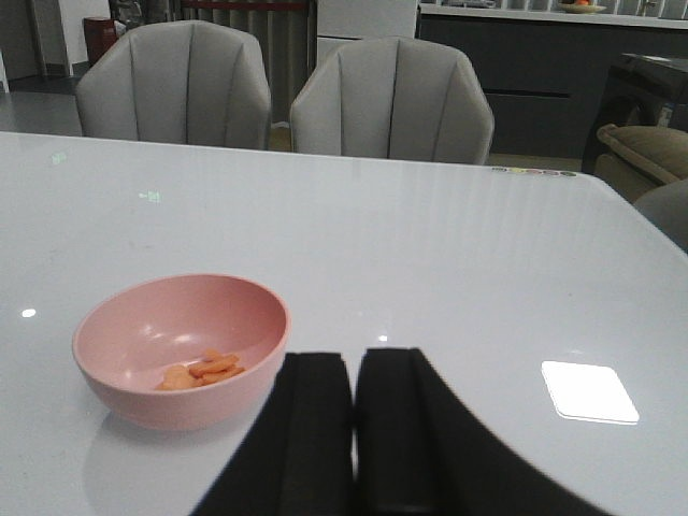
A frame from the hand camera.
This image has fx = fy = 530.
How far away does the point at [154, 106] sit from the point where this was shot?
Close to 1374 mm.

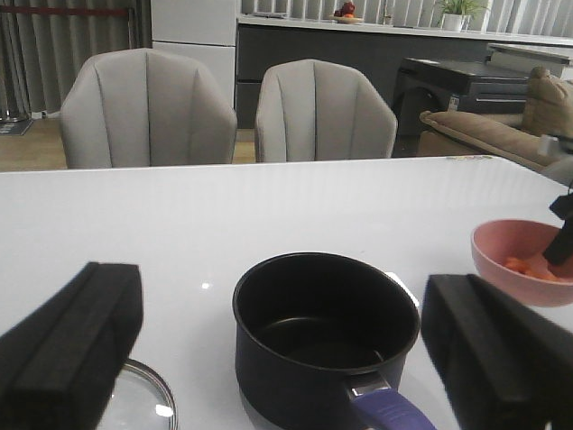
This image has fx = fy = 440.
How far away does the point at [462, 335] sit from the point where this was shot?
Close to 86 mm.

